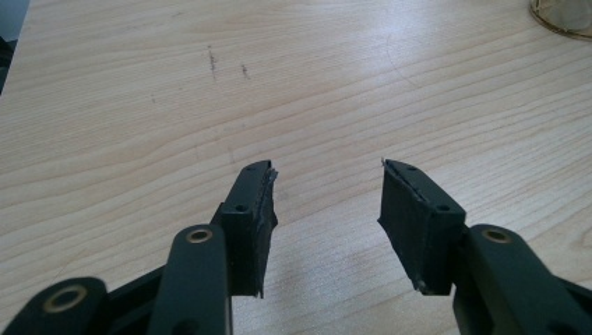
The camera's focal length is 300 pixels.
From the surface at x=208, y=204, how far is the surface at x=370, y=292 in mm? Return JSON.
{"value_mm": 88}

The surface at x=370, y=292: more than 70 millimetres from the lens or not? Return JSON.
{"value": true}

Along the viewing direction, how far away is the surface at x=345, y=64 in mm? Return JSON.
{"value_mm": 205}

